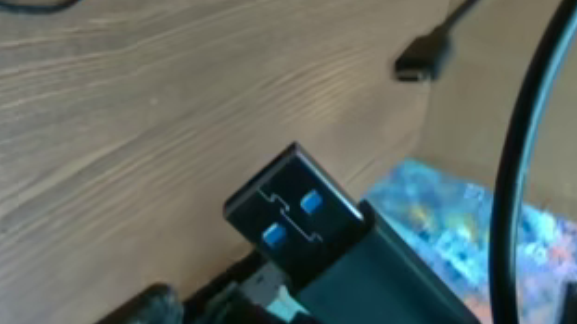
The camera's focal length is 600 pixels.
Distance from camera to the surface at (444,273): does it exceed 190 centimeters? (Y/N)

N.

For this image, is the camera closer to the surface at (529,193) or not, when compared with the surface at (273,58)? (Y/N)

N.

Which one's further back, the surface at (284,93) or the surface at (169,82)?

surface at (284,93)

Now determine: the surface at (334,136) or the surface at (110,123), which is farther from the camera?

surface at (334,136)

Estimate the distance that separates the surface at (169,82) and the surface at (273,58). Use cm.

13.5

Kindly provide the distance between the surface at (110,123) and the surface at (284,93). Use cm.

21.9

